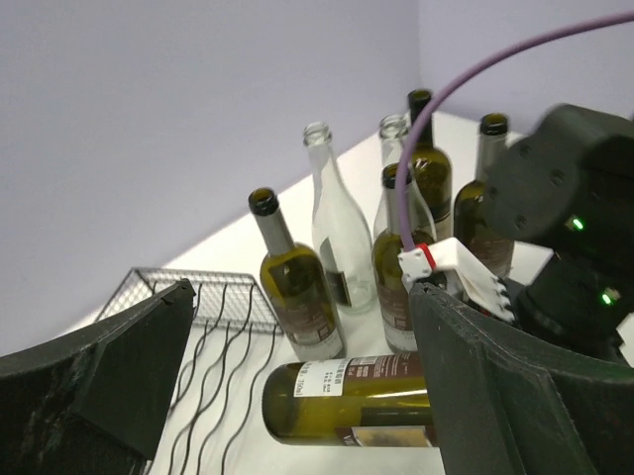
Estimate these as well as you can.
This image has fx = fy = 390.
- Tell me whether the bottle at x=366, y=402 is left or right of the end effector.
- Right
- Forward distance along the approach axis, fingertips to the bottle at x=366, y=402?
- Roughly 2.0 cm
